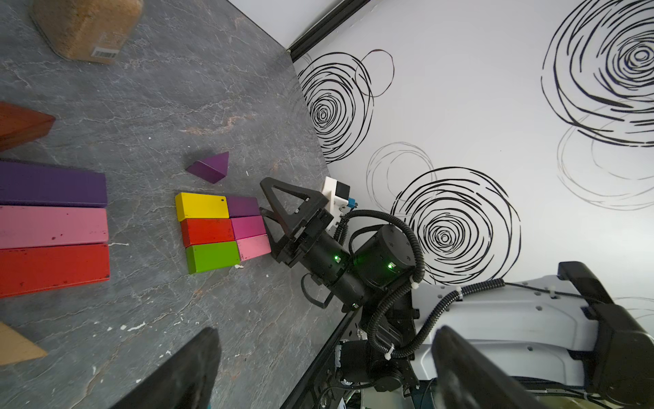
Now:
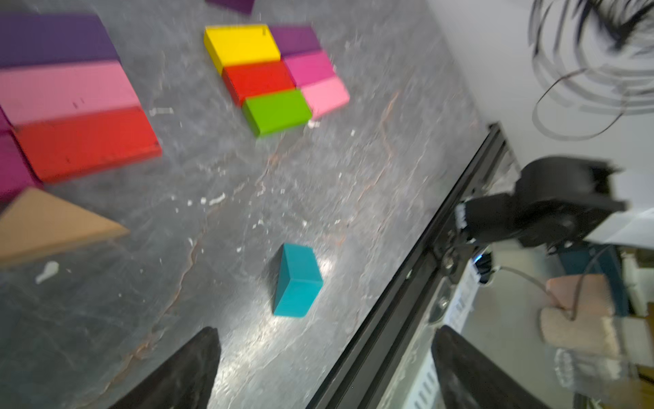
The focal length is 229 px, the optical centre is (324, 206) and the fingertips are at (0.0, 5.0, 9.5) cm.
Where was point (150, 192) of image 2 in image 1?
[76, 316]
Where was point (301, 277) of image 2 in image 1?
out of view
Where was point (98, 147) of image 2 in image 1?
[54, 275]
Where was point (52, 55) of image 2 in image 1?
[55, 198]
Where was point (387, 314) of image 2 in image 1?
out of view
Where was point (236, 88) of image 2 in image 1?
[189, 235]
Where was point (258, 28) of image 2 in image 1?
[219, 197]
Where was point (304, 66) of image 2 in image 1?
[244, 225]
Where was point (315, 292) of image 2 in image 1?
out of view
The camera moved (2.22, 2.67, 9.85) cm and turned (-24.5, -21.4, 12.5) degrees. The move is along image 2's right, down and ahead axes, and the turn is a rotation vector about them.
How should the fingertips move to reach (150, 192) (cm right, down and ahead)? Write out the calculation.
Match in image 1: (76, 316)
Lens distortion: small
Without the rotation = (76, 316) rotated by (24.5, 21.4, -12.5) degrees = (238, 226)
Parallax in x = 238 - 150 = 88 px
Pixels from centre = 238 - 324 = -86 px
Depth = (focal length · move right - pixels from centre · move ahead) / parallax = (229 · 2.22 - (-86) · 9.85) / 88 = (508.38 - (-847.1)) / 88 = 1355.48 / 88 = 15.4 cm
Right of the camera = (x - centre x) · depth / focal length = (150 - 324) · 15.4 / 229 = -11.7 cm
Down from the camera = (y - centre y) · depth / focal length = (192 - 206) · 15.4 / 229 = -0.9 cm
Offset = (right, down, depth) - fingertips = (-11.7, -0.9, 15.4) - (0.0, 5.0, 9.5) = (-11.7, -5.9, 5.9) cm
Would closing now pinch that exact spot? no
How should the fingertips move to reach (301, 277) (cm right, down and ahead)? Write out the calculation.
Match in image 1: out of view, so can't triangulate
Depth by eye ≈ 18.1 cm
Right of the camera ≈ -1.8 cm
Down from the camera ≈ 5.2 cm
Offset = (right, down, depth) - fingertips = (-1.8, 5.2, 18.1) - (0.0, 5.0, 9.5) = (-1.8, 0.2, 8.6) cm
Would closing now pinch that exact spot? no
